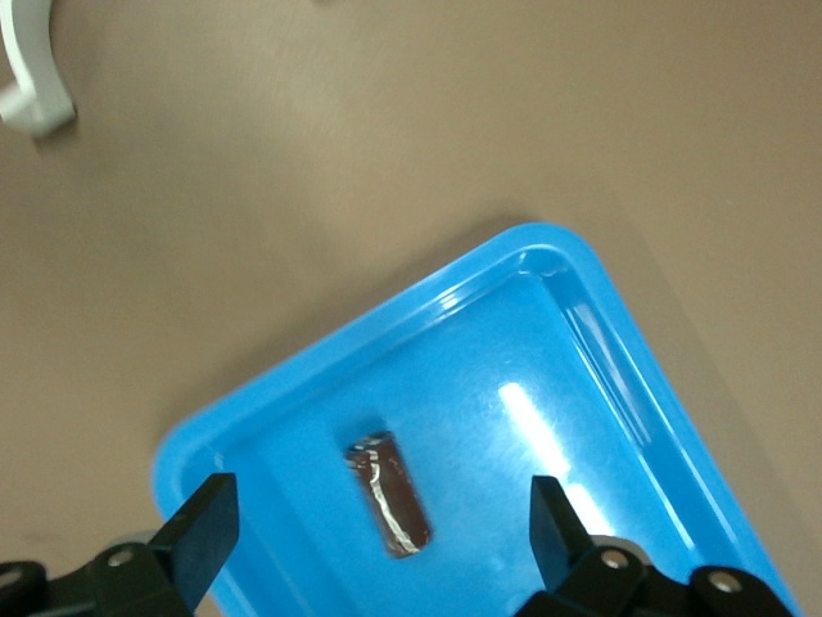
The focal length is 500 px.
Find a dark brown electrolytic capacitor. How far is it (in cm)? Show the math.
Position in the image: (387, 496)
Edge pixels: (364, 438), (417, 551)
Size in pixels = √((417 − 364)² + (551 − 438)²) = 125 px
True size ≈ 6.7 cm
Depth = focal length × true size ÷ size in pixels = 500 × 6.7 ÷ 125 = 26.8 cm
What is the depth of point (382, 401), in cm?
28.6
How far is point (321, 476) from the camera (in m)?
0.28
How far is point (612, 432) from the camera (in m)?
0.29
